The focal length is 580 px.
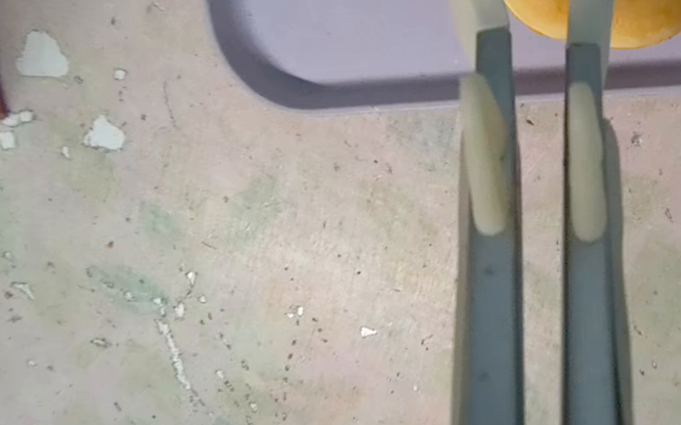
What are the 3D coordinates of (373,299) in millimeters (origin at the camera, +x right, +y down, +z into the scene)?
(17, 34, 259)

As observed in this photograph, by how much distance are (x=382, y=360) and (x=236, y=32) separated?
13.8 cm

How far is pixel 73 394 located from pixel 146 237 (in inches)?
3.33

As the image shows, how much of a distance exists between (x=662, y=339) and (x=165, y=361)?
21.6cm

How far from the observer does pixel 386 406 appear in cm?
27.3

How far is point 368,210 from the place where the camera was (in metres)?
0.25

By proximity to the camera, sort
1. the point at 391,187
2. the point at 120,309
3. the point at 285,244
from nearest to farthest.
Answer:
the point at 391,187 → the point at 285,244 → the point at 120,309

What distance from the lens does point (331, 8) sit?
0.732 ft

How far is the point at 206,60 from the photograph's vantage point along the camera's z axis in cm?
25.0

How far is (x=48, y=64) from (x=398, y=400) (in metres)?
0.19

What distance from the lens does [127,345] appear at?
307 mm

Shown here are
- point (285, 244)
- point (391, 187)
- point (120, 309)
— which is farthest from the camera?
point (120, 309)

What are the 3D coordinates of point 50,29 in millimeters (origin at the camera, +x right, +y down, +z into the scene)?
(-105, -68, 268)

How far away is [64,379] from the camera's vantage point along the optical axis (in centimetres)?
32.4

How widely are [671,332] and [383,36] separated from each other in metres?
0.16

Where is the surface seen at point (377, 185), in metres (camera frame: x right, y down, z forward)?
(0.017, -0.010, 0.242)

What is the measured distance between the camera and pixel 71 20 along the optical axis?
26.4 cm

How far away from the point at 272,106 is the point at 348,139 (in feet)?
0.10

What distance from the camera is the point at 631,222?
8.27 inches

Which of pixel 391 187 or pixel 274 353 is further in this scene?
pixel 274 353

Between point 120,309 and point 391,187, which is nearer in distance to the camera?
point 391,187

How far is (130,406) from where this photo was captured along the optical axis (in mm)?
317

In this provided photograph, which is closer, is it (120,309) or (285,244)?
(285,244)
